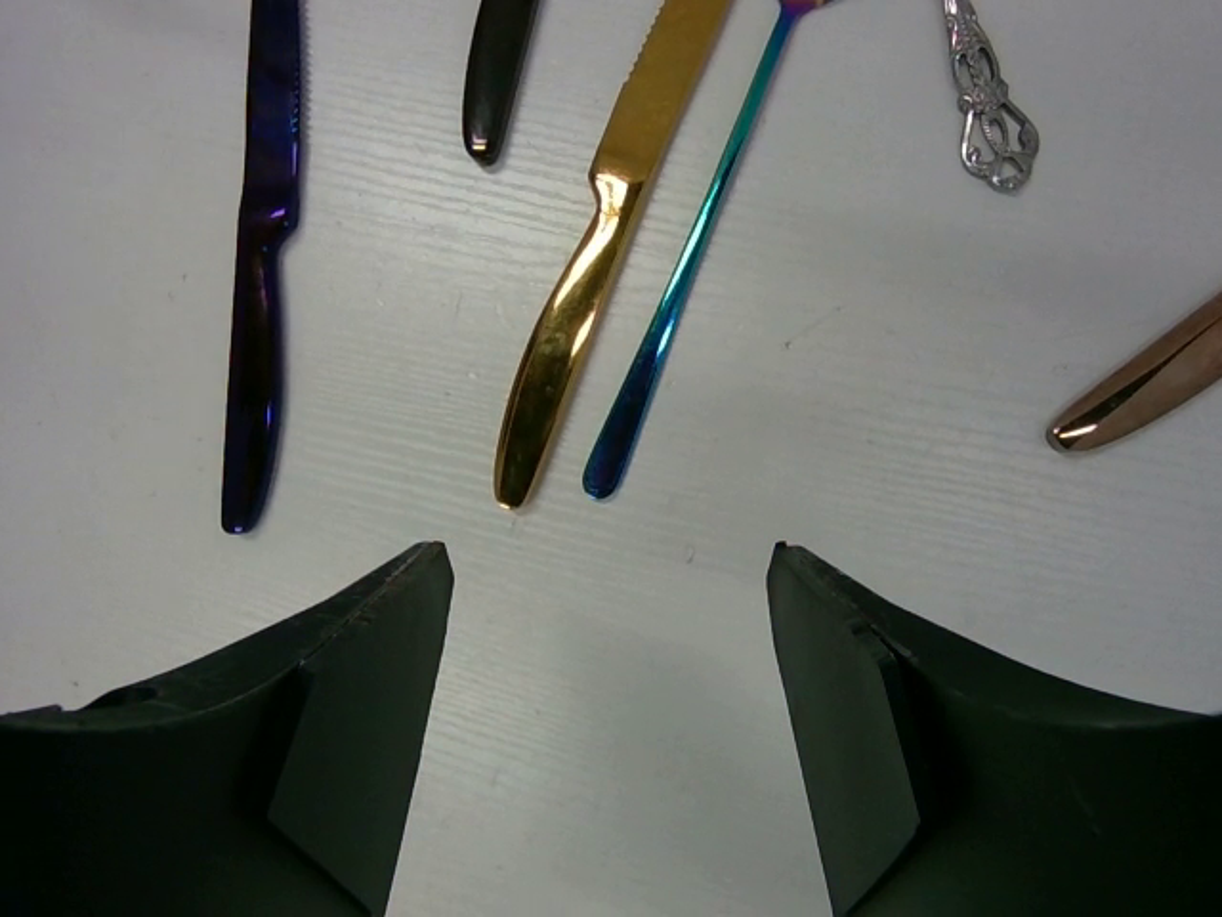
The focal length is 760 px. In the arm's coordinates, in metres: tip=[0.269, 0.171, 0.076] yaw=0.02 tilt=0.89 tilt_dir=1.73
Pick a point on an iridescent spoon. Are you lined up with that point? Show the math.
Iridescent spoon: at (613, 449)
Going straight down, the gripper lands at: (650, 530)
Gap right in the picture ≈ -0.011 m
Gap up in the picture ≈ 0.024 m
Picture right, in the arm's axes = (cos(yaw), sin(yaw)) = (cos(0.02), sin(0.02)) = (1.000, 0.020)
Picture up, in the arm's axes = (-sin(yaw), cos(yaw)) = (-0.020, 1.000)
Move = gap right × picture right + gap up × picture up = -0.011 × (1.000, 0.020) + 0.024 × (-0.020, 1.000) = (-0.011, 0.024) m
Target = tip + move = (0.269, 0.171) + (-0.011, 0.024) = (0.258, 0.195) m
Distance to move = √((-0.011)² + 0.024²) = 0.026 m
Lined up (within 0.02 m)? 0.026 ≥ 0.02, so no
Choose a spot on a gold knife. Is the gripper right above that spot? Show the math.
Gold knife: at (1177, 367)
Going straight down, the gripper lands at: (650, 530)
Gap right in the picture ≈ 0.141 m
Gap up in the picture ≈ 0.045 m
Picture right, in the arm's axes = (cos(yaw), sin(yaw)) = (cos(0.02), sin(0.02)) = (1.000, 0.020)
Picture up, in the arm's axes = (-sin(yaw), cos(yaw)) = (-0.020, 1.000)
Move = gap right × picture right + gap up × picture up = 0.141 × (1.000, 0.020) + 0.045 × (-0.020, 1.000) = (0.140, 0.048) m
Target = tip + move = (0.269, 0.171) + (0.140, 0.048) = (0.409, 0.219) m
Distance to move = √(0.140² + 0.048²) = 0.148 m
Lined up (within 0.02 m)? 0.148 ≥ 0.02, so no
